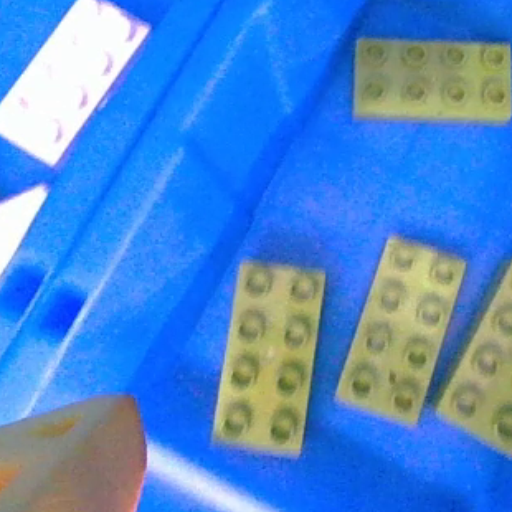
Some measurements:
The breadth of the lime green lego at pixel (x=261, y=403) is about 3.0 cm.
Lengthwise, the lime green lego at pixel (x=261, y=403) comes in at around 6.3 cm.
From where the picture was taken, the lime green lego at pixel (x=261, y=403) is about 22.6 cm away.
